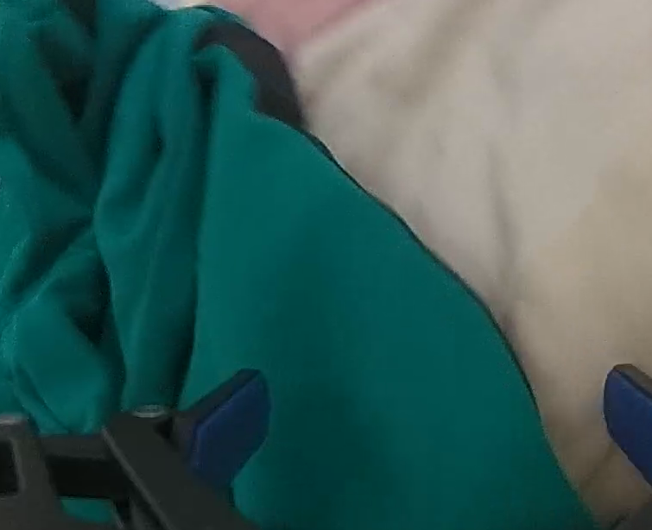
how far away is the point at column 635, row 480 from the camera in this shot
Roughly is fine. Write numbers in words. -> one hundred thirty-three millimetres
Guess how far the point at column 620, row 401 is from the lens. Roughly is fine. Write numbers in words. -> one hundred thirteen millimetres
Along the viewing direction, how far away is the point at column 555, row 60? Roughly is fine. Write numbers in words. -> one hundred ninety-four millimetres
what depth is the point at column 453, row 123 at
Roughly is fine. Write numbers in words. -> two hundred seventeen millimetres
What's the camera's distance to the point at column 591, row 335? Roughly is fine. Write numbers in words. -> one hundred fifty-seven millimetres
What's the depth of the point at column 648, row 255 in this frame? Roughly is fine. Write numbers in words. -> one hundred fifty-three millimetres
Please report the distance between the lens and the point at column 484, row 234. Roughly is fine. Write numbers in words. -> one hundred ninety-two millimetres
